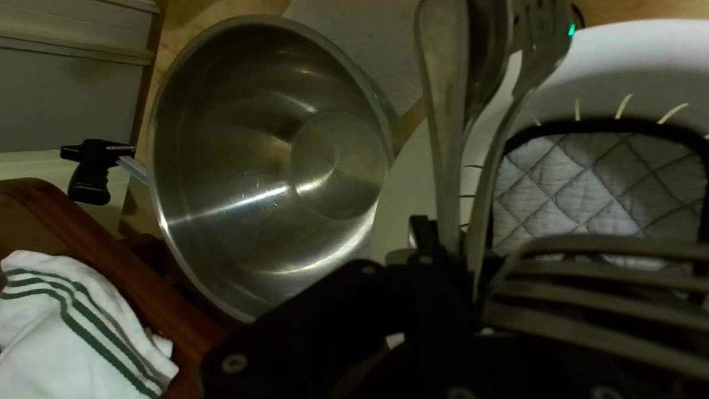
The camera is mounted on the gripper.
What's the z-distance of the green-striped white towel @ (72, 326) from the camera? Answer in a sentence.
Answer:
Relative to the camera, the green-striped white towel @ (72, 326) sits at a depth of 33.3 cm.
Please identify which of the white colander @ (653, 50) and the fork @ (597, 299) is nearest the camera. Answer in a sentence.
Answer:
Checking the white colander @ (653, 50) against the fork @ (597, 299), the one with less depth is the fork.
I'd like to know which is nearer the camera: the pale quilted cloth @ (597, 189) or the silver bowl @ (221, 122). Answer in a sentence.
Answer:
Comparing how far the pale quilted cloth @ (597, 189) and the silver bowl @ (221, 122) are from the camera, the nearer is the pale quilted cloth.
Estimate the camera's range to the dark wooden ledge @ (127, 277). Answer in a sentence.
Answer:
Along the camera's viewing axis, the dark wooden ledge @ (127, 277) is 40.9 cm out.
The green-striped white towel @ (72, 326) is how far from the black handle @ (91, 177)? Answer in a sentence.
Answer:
The 3D distance between the black handle @ (91, 177) and the green-striped white towel @ (72, 326) comes to 23.9 cm.
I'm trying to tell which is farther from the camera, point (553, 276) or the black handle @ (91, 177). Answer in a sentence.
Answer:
Of the pair point (553, 276) and the black handle @ (91, 177), the one farther out is the black handle @ (91, 177).
